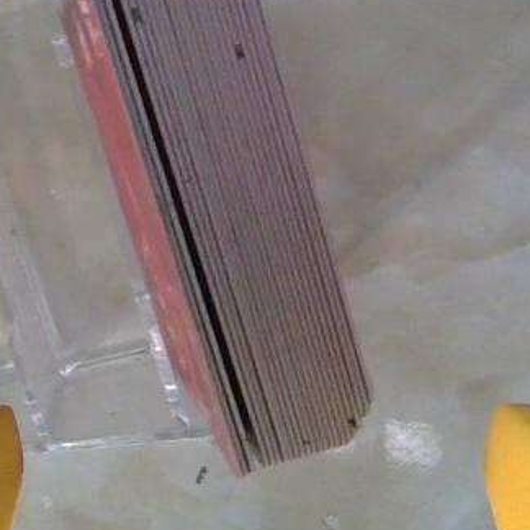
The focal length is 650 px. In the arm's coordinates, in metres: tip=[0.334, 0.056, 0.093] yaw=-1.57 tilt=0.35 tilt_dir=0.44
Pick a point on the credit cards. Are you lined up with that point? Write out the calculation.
Credit cards: pixel (233, 172)
Spot straight below the gripper: (256, 425)
Offset right in the image ≈ -0.004 m
Offset up in the image ≈ 0.038 m
Image right, in the arm's axes = (cos(yaw), sin(yaw)) = (cos(-1.57), sin(-1.57)) = (0.001, -1.000)
Image up, in the arm's axes = (-sin(yaw), cos(yaw)) = (1.000, 0.001)
Move = offset right × image right + offset up × image up = -0.004 × (0.001, -1.000) + 0.038 × (1.000, 0.001) = (0.038, 0.004) m
New position = tip + move = (0.334, 0.056) + (0.038, 0.004) = (0.372, 0.060) m
Distance to move = √(0.038² + 0.004²) = 0.038 m
Lined up (within 0.02 m)? 0.038 ≥ 0.02, so no
